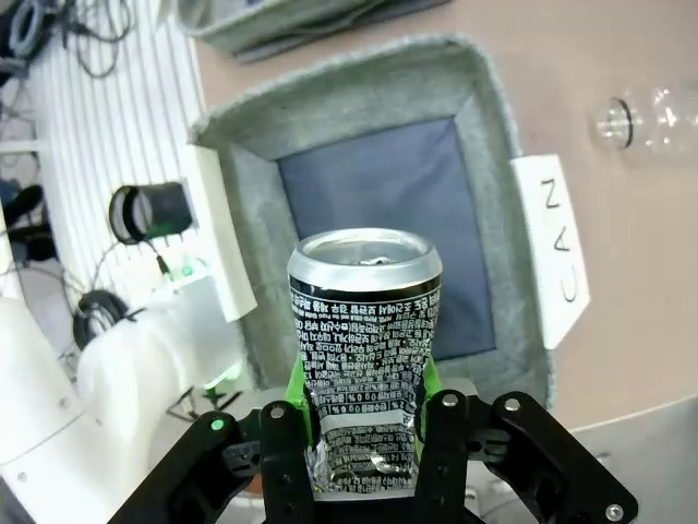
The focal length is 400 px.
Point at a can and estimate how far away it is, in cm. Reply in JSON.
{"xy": [364, 284], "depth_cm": 10.7}
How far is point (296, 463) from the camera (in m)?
0.089
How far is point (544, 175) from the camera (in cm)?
24.9
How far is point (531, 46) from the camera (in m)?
0.287
